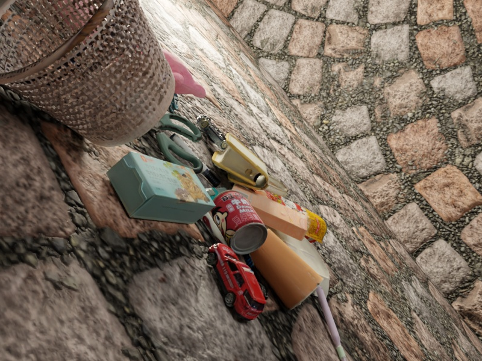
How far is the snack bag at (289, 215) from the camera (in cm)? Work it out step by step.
Opposite edges: (241, 192), (326, 233)
Real size ≈ 20.5 cm
Size in the image = √((326 - 241)² + (233 - 192)²) = 94 px
Focal length ≈ 550 px
Distance = focal length × real size / size in the image = 550 × 20.5 / 94 = 119.9 cm
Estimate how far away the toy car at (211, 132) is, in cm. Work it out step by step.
Opposite edges: (198, 116), (225, 149)
Real size ≈ 9.5 cm
Size in the image = √((225 - 198)² + (149 - 116)²) = 43 px
Distance = focal length × real size / size in the image = 550 × 9.5 / 43 = 121.5 cm
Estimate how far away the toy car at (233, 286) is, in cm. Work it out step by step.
Opposite edges: (221, 243), (246, 321)
Real size ≈ 11.7 cm
Size in the image = √((246 - 221)² + (321 - 243)²) = 82 px
Distance = focal length × real size / size in the image = 550 × 11.7 / 82 = 78.5 cm
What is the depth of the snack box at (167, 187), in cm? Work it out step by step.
Opposite edges: (106, 174), (214, 206)
Real size ≈ 16.0 cm
Size in the image = √((214 - 106)² + (206 - 174)²) = 113 px
Distance = focal length × real size / size in the image = 550 × 16.0 / 113 = 77.9 cm
